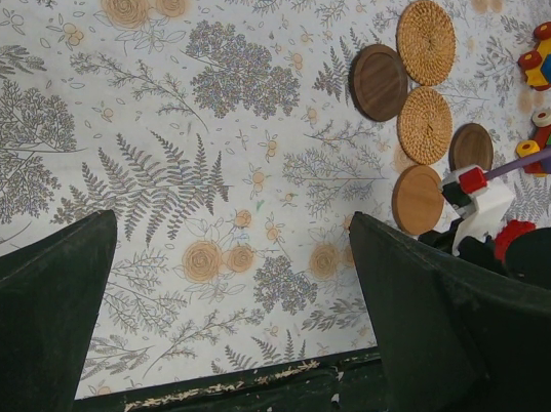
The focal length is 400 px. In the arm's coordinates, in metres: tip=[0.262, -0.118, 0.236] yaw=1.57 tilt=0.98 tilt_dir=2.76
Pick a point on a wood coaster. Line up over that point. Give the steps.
Wood coaster: pixel (379, 86)
Going straight down, the gripper lands at: (110, 195)
Error right in the picture ~ 0.300 m
Error up in the picture ~ 0.120 m
Picture right, in the arm's axes = (cos(yaw), sin(yaw)) = (cos(1.57), sin(1.57)) = (0.001, 1.000)
Picture up, in the arm's axes = (-sin(yaw), cos(yaw)) = (-1.000, 0.001)
Move = error right * picture right + error up * picture up = 0.300 * (0.001, 1.000) + 0.120 * (-1.000, 0.001) = (-0.120, 0.300) m
Target = tip + move = (0.262, -0.118) + (-0.120, 0.300) = (0.142, 0.182) m
Length of the move = sqrt((-0.120)**2 + 0.300**2) = 0.323 m
Lined up already (within 0.02 m)? 0.323 >= 0.02, so no
